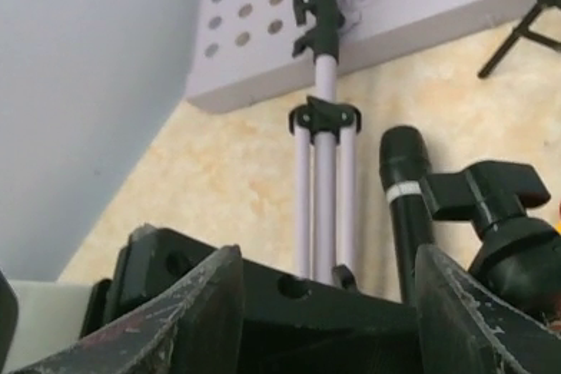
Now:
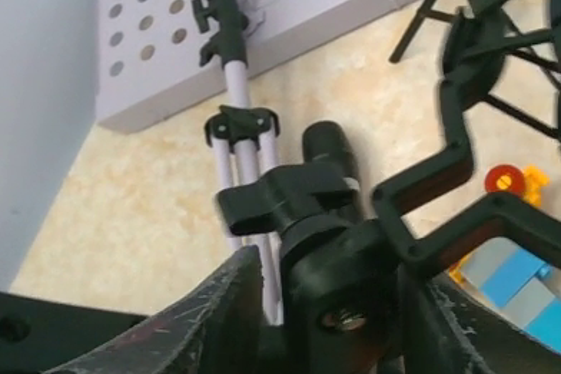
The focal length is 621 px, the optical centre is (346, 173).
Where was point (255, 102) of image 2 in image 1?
[340, 98]
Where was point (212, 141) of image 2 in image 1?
[295, 129]
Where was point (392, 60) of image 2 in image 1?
[480, 76]
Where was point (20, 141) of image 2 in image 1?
[112, 107]
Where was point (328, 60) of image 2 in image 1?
[416, 68]
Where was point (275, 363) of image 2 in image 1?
moved
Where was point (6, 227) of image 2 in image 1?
[87, 185]
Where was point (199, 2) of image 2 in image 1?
out of view
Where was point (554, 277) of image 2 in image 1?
out of view
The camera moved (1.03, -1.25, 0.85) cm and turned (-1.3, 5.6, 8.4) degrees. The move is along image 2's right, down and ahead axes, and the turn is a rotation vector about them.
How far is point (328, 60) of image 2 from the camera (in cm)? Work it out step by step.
In image 1: (416, 68)
Lens distortion: small
Corrected for the turn = (416, 68) rotated by (1.3, -5.6, -8.4) degrees = (338, 49)
Disparity in y = 49 − 60 = -11 px
Pixels from centre = 49 − 173 = -124 px
Depth = (focal length × move down − pixels from centre × move ahead) ÷ disparity = (621 × (-1.25) − (-124) × 0.85) ÷ (-11) = (-776.25 − (-105.4)) ÷ (-11) = -670.85 ÷ (-11) = 61.0 cm
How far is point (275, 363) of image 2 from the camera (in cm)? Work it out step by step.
In image 1: it moved, so can't triangulate
Depth by eye ≈ 13.5 cm
